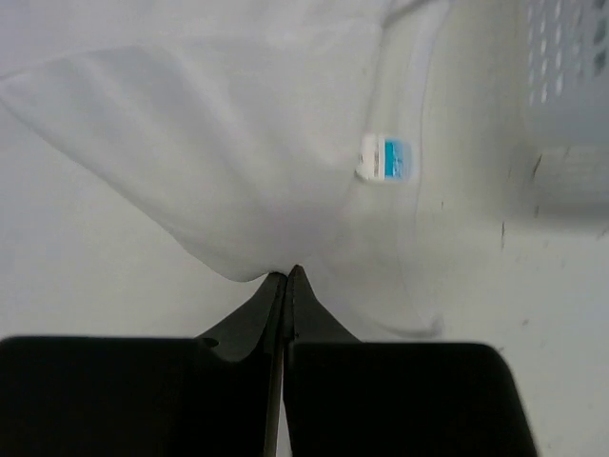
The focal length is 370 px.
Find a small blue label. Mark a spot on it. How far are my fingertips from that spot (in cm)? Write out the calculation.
Where the fingertips would meet: at (288, 275), depth ≈ 14.9 cm
Small blue label: at (398, 152), depth ≈ 20.3 cm
Ahead = object depth - fingertip depth = 20.3 - 14.9 = 5.4 cm
Right of the fingertips ≈ 5.7 cm
Down from the fingertips ≈ -6.1 cm
Straight-line distance = √(ahead² + right² + down²) = √(5.4² + 5.7² + (-6.1)²) = 9.9 cm
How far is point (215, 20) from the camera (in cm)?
18.6
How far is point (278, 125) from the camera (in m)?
0.192
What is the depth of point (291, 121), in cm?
19.2
